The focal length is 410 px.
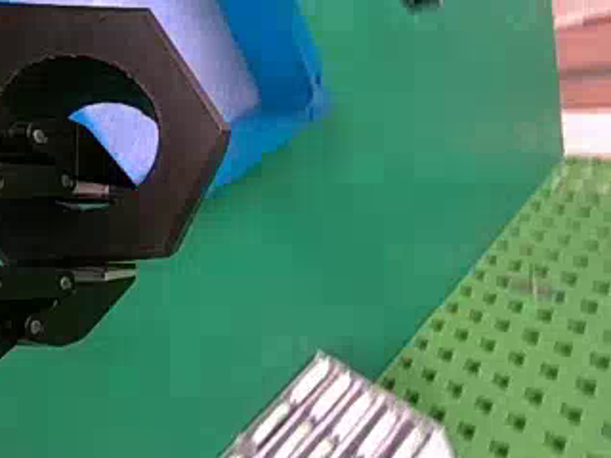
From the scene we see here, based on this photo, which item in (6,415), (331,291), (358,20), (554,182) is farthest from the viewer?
(554,182)

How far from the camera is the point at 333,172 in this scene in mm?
577

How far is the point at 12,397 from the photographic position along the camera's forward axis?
39.2cm

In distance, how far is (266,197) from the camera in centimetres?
51.6

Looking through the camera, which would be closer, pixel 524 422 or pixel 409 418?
pixel 409 418

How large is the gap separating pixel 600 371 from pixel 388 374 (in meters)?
0.314

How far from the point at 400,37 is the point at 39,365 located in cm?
61.7

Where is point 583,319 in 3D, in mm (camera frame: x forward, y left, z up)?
(666, -452, -148)

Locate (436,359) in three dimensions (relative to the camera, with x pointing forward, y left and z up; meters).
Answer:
(0.714, -0.227, -0.227)

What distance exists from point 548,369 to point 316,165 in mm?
477

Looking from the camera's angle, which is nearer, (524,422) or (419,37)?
(524,422)

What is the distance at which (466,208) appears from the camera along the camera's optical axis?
2.634ft

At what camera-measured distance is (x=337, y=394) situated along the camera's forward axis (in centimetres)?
54.7

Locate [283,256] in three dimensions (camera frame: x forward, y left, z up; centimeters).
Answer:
(55.0, 2.9, -3.7)

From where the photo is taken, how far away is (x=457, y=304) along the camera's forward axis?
31.26 inches

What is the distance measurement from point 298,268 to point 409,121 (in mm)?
296

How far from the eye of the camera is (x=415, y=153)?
2.227ft

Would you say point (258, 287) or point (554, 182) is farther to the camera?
point (554, 182)

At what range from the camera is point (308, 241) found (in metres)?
0.572

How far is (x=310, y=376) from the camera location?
586 millimetres

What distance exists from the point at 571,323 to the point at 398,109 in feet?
1.468

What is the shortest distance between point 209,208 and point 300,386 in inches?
11.25

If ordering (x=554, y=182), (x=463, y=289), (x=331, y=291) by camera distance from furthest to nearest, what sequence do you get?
(x=554, y=182)
(x=463, y=289)
(x=331, y=291)
